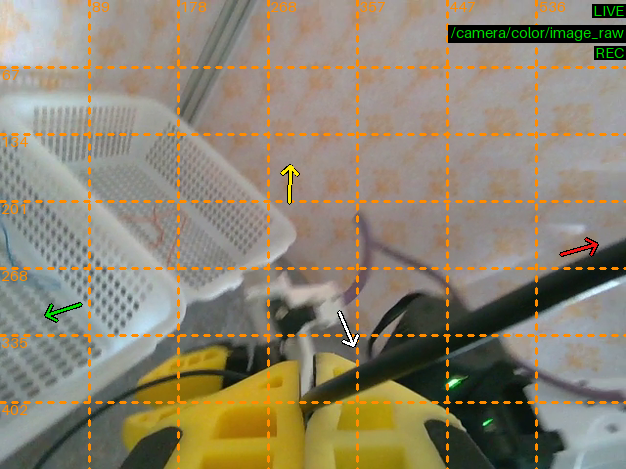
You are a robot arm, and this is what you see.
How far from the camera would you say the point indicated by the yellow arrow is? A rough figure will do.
As far as I can tell, the point indicated by the yellow arrow is 75 centimetres from the camera.
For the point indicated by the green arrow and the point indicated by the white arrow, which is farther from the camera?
Looking at the point indicated by the green arrow and the point indicated by the white arrow, the one further back is the point indicated by the white arrow.
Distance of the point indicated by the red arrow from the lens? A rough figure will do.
From the viewpoint of this photo, the point indicated by the red arrow is 57 centimetres away.
